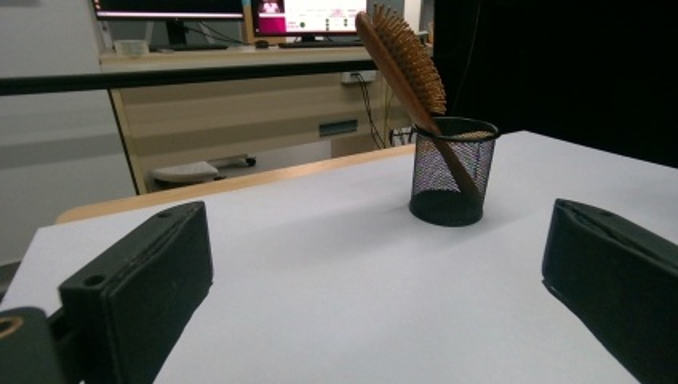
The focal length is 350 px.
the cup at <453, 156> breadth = 7.7 centimetres
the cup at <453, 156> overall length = 12.6 centimetres
